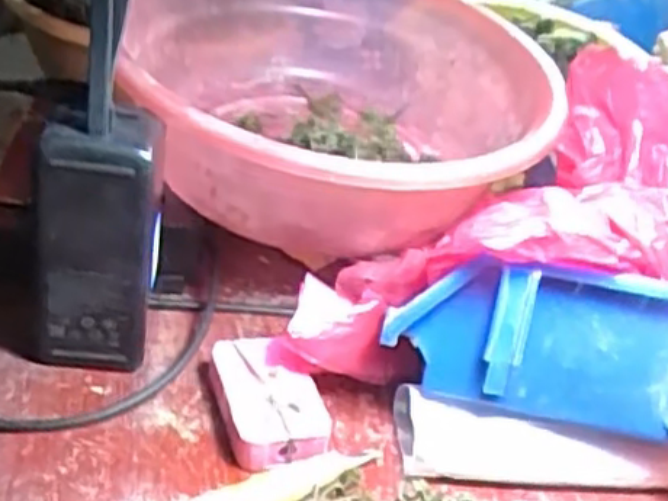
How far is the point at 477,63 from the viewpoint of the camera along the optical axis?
59.3 cm

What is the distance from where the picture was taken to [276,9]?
0.586m

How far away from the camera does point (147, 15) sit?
53.7 cm

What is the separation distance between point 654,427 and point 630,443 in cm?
2.1

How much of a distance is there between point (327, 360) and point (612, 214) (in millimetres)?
156

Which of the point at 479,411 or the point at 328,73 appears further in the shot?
the point at 328,73

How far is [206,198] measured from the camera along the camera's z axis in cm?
46.2

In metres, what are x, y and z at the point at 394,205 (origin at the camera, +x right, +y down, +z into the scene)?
(0.030, -0.022, 0.432)

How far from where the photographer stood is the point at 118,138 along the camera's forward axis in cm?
38.6

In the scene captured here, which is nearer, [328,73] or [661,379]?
[661,379]

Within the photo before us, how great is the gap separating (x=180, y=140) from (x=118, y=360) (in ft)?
0.387

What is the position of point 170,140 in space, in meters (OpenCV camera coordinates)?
(-0.081, -0.054, 0.433)

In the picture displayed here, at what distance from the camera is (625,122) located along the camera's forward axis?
48.4 centimetres

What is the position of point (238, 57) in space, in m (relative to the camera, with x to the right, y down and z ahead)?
(-0.067, -0.136, 0.615)

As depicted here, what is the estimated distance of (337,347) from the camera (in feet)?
1.456

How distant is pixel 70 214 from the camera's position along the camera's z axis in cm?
39.8

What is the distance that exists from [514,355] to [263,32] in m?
0.305

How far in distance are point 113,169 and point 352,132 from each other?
17.8 cm

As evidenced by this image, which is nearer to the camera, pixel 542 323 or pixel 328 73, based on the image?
pixel 542 323

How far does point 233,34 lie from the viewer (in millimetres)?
602

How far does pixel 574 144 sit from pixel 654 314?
0.392ft
